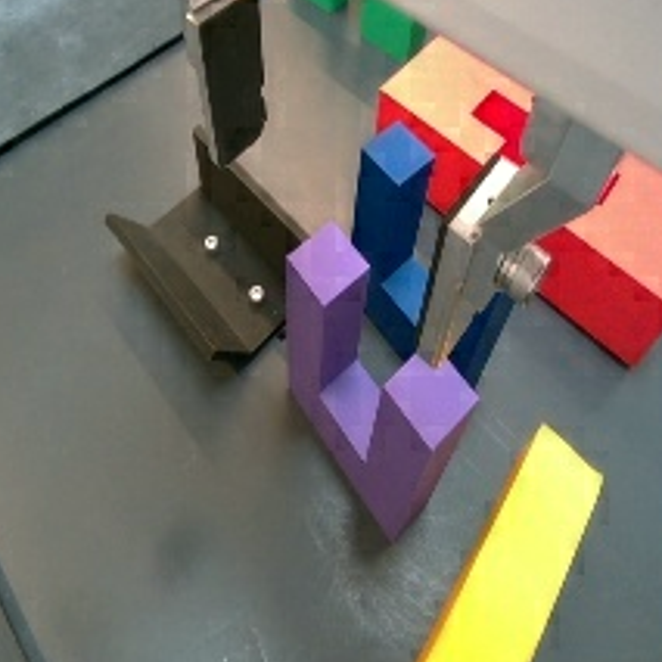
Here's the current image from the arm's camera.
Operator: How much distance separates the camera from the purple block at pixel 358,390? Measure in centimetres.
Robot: Approx. 28.6 cm.
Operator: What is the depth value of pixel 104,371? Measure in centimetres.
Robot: Approx. 32.1 cm.
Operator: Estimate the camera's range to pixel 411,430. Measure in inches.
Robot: Approx. 8.2 in.
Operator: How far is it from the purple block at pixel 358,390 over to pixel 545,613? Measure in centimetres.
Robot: Approx. 12.5 cm.
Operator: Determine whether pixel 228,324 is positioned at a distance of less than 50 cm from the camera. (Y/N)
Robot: Y.
